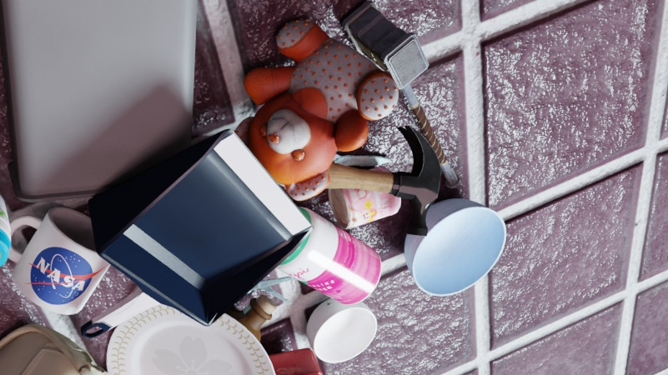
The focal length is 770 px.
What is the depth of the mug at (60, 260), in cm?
88.6
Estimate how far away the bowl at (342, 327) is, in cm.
114.4
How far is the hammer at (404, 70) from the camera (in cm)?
96.4
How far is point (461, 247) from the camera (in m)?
1.065
